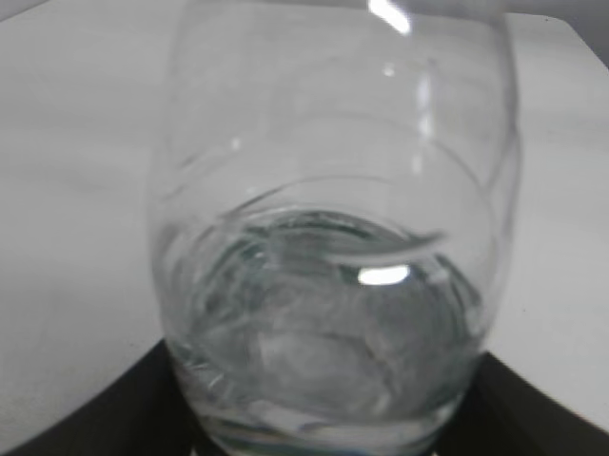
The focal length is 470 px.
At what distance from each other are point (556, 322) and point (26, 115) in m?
0.348

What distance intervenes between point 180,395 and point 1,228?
0.196m

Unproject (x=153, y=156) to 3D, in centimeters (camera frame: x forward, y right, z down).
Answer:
(29.6, -9.5, -3.5)

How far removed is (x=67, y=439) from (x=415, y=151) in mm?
273

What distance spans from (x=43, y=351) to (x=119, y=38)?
35.1 cm

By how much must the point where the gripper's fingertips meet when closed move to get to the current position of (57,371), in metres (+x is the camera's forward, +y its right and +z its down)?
(0.060, -0.096, 0.025)

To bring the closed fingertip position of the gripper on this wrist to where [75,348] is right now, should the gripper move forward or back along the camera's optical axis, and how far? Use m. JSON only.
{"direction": "forward", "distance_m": 0.068}

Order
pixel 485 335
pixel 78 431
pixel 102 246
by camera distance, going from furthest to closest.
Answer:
1. pixel 102 246
2. pixel 485 335
3. pixel 78 431

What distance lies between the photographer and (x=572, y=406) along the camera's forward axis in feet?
0.567

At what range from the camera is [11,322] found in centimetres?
19.7

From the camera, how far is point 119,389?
8.5cm

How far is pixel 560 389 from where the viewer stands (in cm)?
17.8

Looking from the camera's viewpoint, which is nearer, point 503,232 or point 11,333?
point 11,333

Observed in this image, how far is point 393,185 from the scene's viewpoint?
279mm

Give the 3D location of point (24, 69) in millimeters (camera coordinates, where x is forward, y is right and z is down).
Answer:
(389, -231, -118)

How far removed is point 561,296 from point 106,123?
295 millimetres

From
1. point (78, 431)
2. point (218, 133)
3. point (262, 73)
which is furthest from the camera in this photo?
point (262, 73)

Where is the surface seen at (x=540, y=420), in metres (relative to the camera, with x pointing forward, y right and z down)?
(0.074, 0.037, 0.033)

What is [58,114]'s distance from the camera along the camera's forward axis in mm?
333

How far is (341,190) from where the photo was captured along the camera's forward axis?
0.273m

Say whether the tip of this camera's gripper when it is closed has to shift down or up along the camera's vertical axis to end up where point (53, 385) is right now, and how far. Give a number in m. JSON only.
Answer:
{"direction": "down", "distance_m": 0.029}

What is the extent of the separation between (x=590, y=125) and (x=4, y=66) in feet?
1.512

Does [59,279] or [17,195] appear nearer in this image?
[59,279]

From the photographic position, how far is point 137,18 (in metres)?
0.495

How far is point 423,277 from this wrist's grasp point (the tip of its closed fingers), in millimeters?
114

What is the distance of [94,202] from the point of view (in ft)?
0.847
